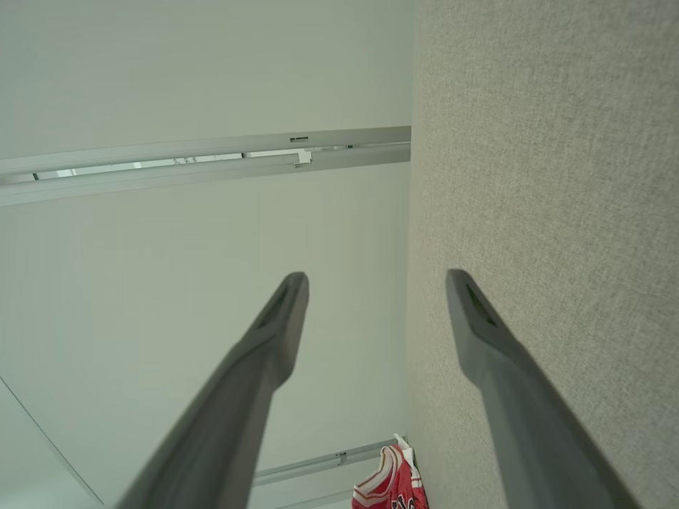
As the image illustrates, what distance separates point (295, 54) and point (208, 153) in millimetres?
239

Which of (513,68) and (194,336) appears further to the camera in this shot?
(194,336)

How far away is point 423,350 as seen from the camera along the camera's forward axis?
419 millimetres

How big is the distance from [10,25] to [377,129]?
2.029 feet

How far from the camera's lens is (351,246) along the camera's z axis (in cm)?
78.4

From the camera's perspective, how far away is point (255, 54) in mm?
592

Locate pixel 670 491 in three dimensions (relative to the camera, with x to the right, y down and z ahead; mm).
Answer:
(121, 87, 113)

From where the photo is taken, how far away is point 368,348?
0.937 meters

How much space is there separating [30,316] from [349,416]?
0.841 m

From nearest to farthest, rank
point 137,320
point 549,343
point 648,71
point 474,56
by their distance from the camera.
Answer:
1. point 648,71
2. point 549,343
3. point 474,56
4. point 137,320

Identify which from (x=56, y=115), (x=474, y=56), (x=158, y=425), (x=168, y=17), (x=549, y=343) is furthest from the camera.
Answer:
(x=158, y=425)

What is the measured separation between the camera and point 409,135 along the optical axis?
677mm

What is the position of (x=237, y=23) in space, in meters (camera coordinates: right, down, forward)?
(-0.166, -0.377, 0.568)

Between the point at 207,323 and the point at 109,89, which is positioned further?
the point at 207,323

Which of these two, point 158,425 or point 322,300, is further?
point 158,425

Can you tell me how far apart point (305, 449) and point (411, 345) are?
32.24 inches

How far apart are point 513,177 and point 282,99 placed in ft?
1.777

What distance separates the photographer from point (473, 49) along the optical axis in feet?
0.701

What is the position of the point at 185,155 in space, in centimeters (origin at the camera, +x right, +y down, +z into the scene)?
(-28.6, -18.6, 66.5)

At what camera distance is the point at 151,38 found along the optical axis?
570mm

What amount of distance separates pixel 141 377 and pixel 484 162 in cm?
97.4

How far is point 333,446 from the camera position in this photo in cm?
112.2

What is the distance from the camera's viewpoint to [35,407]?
0.901 meters
